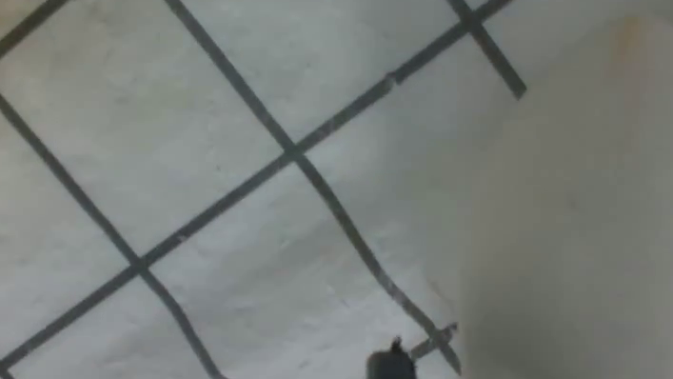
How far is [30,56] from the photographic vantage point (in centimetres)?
16.3

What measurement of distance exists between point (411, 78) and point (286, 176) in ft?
0.099

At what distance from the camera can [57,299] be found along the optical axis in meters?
0.176

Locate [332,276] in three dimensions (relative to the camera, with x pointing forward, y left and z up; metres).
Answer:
(0.169, 0.001, -0.017)

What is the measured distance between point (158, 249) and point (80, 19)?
0.153 feet

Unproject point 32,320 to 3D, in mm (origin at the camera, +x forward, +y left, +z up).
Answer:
(178, 64, -27)

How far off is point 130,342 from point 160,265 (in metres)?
0.019

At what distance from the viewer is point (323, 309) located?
0.171 m

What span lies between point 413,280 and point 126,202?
0.193 feet

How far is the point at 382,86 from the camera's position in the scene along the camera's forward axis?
16.0 centimetres

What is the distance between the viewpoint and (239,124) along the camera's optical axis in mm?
164

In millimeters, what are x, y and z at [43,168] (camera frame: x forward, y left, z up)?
(170, 58, 4)

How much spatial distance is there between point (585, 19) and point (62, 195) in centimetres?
10.4

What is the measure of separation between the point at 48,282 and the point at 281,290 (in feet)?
0.161

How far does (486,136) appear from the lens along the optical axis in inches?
6.31

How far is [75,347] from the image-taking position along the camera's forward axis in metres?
0.179

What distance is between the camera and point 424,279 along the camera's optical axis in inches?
6.60

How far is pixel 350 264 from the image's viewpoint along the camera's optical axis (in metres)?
0.168
